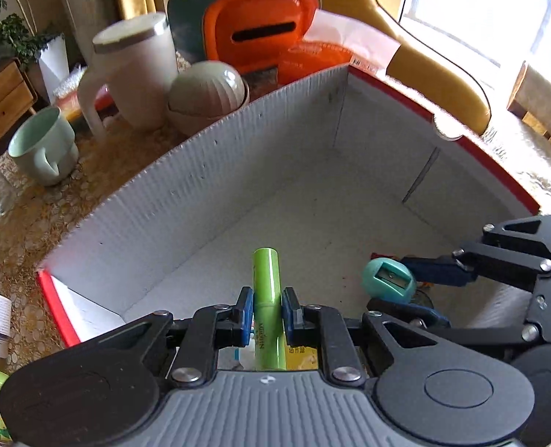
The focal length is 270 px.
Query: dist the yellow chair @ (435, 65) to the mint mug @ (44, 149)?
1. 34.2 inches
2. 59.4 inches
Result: 1
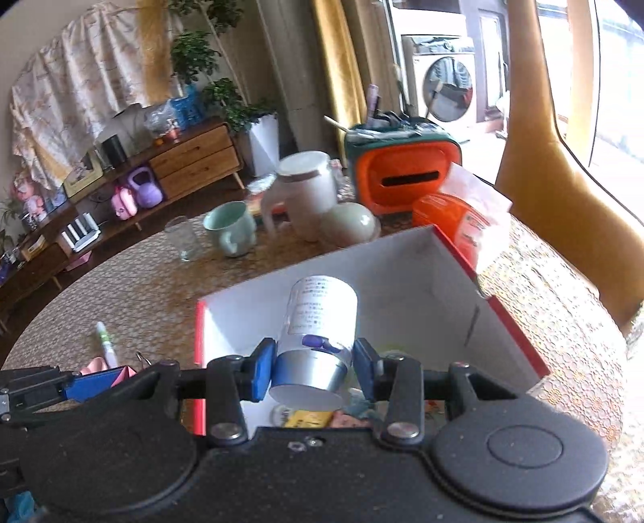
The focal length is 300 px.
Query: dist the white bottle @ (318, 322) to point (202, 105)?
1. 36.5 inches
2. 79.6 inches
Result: 2
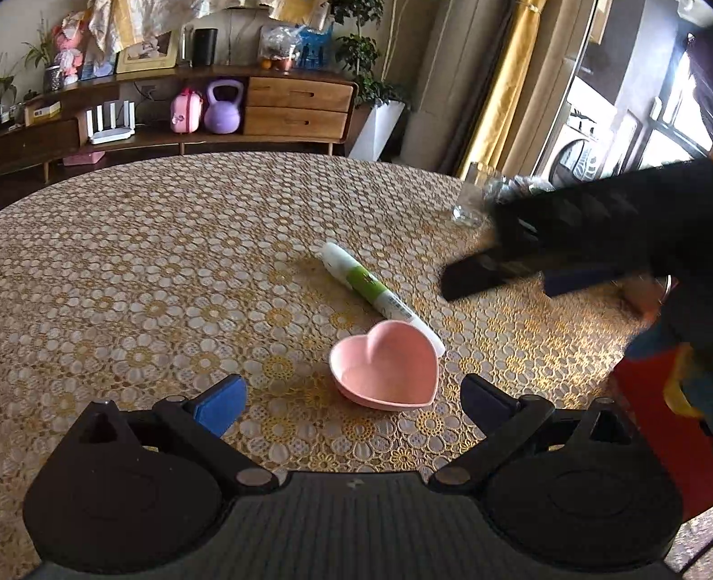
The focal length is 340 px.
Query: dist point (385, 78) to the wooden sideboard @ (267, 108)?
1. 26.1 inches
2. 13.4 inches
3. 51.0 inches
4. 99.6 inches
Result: 1
